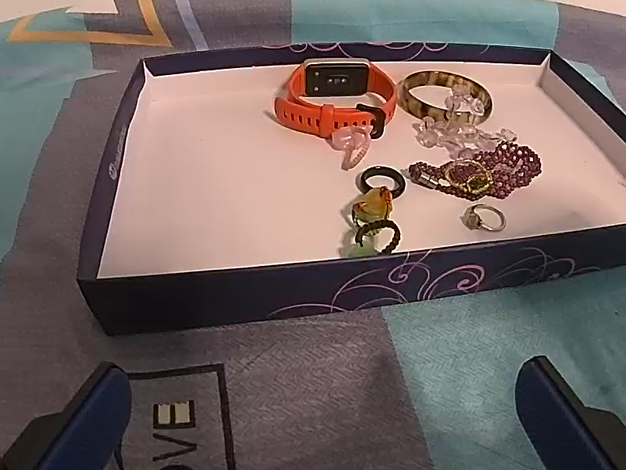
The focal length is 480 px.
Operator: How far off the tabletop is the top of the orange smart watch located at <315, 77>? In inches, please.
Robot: It reaches 0.9 inches.
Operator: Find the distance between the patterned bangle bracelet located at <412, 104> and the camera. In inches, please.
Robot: Around 11.4 inches.
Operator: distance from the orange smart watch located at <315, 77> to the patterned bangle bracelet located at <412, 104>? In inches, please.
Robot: It's about 2.5 inches.
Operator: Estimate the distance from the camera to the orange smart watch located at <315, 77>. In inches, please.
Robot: About 11.5 inches.
